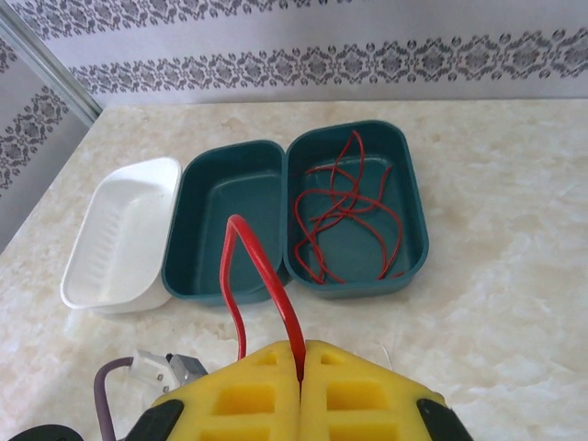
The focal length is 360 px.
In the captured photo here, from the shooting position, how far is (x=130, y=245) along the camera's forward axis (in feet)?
1.924

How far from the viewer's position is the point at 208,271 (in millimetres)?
520

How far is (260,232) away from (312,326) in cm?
16.1

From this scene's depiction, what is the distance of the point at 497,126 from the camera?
1.716 feet

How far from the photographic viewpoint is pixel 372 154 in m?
0.541

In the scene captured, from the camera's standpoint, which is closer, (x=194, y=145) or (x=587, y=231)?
(x=587, y=231)

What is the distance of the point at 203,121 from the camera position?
27.98 inches

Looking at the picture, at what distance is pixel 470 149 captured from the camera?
0.515 m

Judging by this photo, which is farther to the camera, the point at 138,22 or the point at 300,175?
the point at 138,22

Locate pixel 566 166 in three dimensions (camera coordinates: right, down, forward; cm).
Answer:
(35.2, -7.5, 46.2)

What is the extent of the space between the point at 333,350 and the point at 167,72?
0.739m

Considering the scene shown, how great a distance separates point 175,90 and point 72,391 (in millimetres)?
562

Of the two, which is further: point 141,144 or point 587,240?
point 141,144

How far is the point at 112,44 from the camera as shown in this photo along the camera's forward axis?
673mm

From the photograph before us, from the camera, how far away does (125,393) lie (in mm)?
459

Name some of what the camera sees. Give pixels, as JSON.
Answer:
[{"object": "purple cable", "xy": [97, 397]}]

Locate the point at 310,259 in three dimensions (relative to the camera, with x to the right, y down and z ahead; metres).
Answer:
(0.021, 0.047, 0.482)

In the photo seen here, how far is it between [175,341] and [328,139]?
351mm
